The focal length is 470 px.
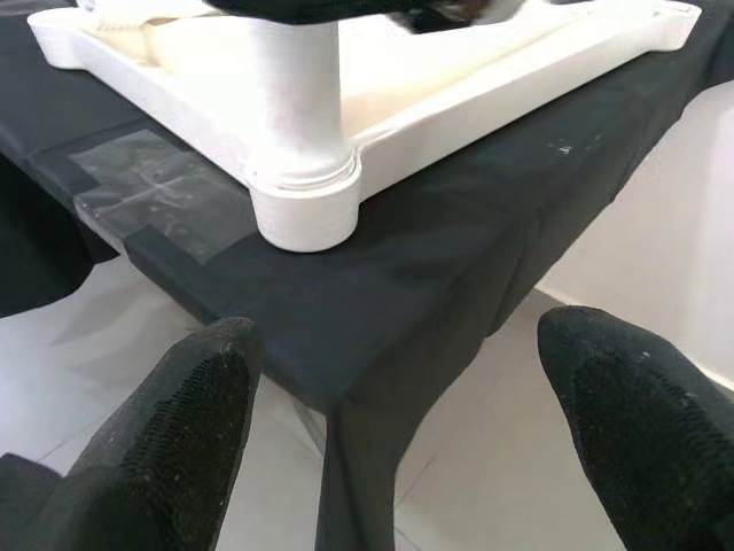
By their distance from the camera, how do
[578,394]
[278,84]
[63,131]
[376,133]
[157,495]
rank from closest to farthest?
[157,495] < [578,394] < [278,84] < [376,133] < [63,131]

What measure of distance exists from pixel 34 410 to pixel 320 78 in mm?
930

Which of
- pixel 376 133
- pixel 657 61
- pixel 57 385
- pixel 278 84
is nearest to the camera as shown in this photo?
pixel 278 84

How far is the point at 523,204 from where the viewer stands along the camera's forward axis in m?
0.302

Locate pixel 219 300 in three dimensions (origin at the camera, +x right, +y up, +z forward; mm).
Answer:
(-75, -12, 230)

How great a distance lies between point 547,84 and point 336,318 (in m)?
0.273

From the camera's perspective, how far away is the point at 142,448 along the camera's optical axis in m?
0.062

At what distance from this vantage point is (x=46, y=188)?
1.043 feet

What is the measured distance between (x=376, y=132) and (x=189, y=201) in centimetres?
12.3

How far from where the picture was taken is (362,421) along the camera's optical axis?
0.221 m

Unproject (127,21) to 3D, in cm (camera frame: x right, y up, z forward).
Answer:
(-19.9, 21.0, 37.7)

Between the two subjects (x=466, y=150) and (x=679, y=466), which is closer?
(x=679, y=466)

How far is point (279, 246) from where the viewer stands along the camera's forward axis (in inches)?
9.88

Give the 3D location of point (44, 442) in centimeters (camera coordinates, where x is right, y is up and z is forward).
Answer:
(-56.8, -29.0, 80.0)

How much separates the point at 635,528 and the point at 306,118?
18.5 cm

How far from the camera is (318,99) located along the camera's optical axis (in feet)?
0.652

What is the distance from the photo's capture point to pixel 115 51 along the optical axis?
0.357 m

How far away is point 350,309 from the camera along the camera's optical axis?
0.228 metres

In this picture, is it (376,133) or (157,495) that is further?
(376,133)

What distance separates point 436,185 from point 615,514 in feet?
0.809

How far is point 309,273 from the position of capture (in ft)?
0.796
